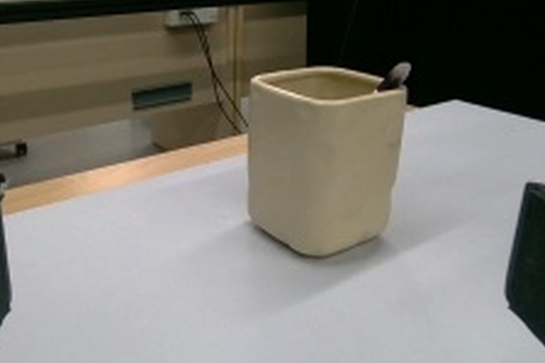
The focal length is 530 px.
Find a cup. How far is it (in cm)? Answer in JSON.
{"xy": [327, 123], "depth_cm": 30.2}
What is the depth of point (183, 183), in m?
0.462
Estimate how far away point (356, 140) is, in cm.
31.4
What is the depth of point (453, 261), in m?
0.341
